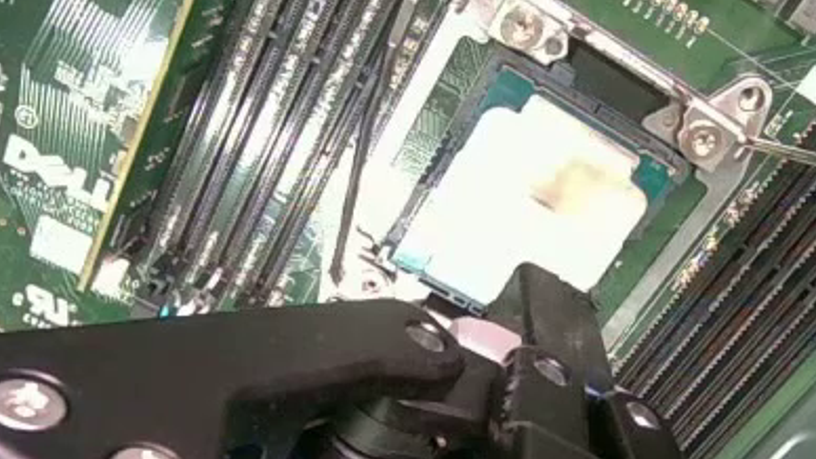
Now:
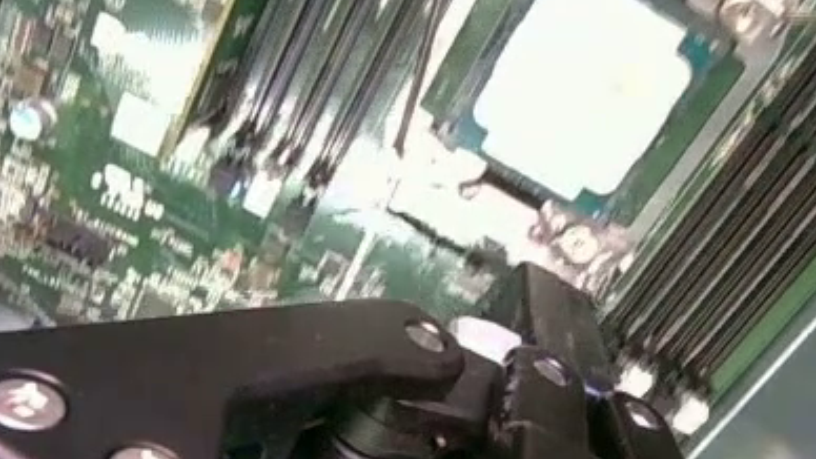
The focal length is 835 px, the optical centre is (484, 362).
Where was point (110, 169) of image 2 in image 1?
[31, 289]
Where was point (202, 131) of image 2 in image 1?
[121, 262]
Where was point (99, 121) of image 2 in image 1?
[17, 240]
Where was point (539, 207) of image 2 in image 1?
hidden
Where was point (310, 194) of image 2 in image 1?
hidden
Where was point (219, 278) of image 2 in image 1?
hidden
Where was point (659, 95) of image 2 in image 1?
[613, 223]
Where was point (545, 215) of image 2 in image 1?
hidden
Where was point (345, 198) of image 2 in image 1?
hidden
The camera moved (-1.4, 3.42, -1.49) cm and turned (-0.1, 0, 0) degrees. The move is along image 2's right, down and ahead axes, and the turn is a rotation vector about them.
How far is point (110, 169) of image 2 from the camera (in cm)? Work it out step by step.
Match in image 1: (31, 289)
Lens distortion: small
With the camera's turn undone = (31, 289) rotated by (0.1, 0, 0) degrees = (31, 288)
Disparity in y = 288 − 169 = 119 px
Pixels from centre = 288 − 362 = -74 px
Depth = (focal length × move down − pixels from centre × move ahead) / disparity = (835 × 3.42 − (-74) × (-1.49)) / 119 = (2855.7 − 110.26) / 119 = 2745.44 / 119 = 23.1 cm
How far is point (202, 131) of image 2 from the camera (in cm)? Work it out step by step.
Match in image 1: (121, 262)
Lens distortion: small
With the camera's turn undone = (121, 262) rotated by (0.1, 0, 0) degrees = (121, 261)
Disparity in y = 261 − 131 = 130 px
Pixels from centre = 261 − 362 = -101 px
Depth = (focal length × move down − pixels from centre × move ahead) / disparity = (835 × 3.42 − (-101) × (-1.49)) / 130 = (2855.7 − 150.49) / 130 = 2705.21 / 130 = 20.8 cm
